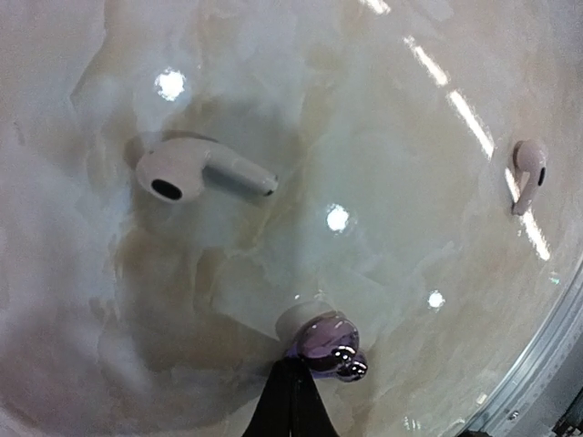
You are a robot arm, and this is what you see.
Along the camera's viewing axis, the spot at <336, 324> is 9.2 centimetres out.
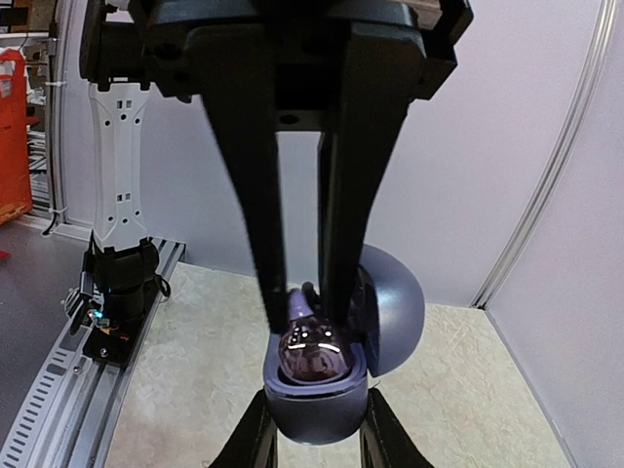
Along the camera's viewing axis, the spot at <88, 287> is 33.0 centimetres out.
